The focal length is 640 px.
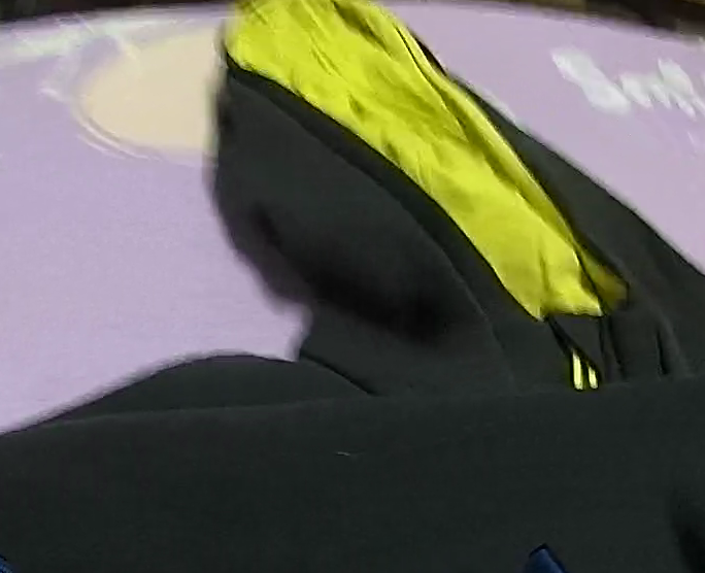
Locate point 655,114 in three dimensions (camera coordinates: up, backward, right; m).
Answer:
(0.120, -0.386, 0.205)

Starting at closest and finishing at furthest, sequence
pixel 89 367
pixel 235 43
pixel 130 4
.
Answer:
1. pixel 89 367
2. pixel 235 43
3. pixel 130 4

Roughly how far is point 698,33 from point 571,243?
105.7cm

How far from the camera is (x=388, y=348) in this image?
0.629 ft

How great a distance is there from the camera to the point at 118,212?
0.24m

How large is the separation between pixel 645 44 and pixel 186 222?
0.43 m

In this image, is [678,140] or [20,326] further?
[678,140]

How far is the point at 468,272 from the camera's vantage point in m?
0.21

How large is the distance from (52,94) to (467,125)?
0.22 metres

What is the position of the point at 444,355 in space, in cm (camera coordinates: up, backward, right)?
(-2.0, -19.0, 2.8)

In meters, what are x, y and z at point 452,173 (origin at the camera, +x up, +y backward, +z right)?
(0.042, -0.231, 0.037)

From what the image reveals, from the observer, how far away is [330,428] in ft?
0.48

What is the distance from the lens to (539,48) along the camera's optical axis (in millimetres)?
424

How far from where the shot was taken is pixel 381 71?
296 mm

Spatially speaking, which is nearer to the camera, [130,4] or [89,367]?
[89,367]

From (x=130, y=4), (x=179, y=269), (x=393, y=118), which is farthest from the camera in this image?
(x=130, y=4)

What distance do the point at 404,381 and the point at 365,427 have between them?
0.04 metres

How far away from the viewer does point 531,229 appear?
0.730ft

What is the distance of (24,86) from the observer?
1.058 ft

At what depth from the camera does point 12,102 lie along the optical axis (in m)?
0.31

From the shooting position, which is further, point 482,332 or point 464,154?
point 464,154

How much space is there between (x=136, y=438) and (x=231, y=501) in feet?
0.09

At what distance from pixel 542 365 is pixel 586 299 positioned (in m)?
0.04
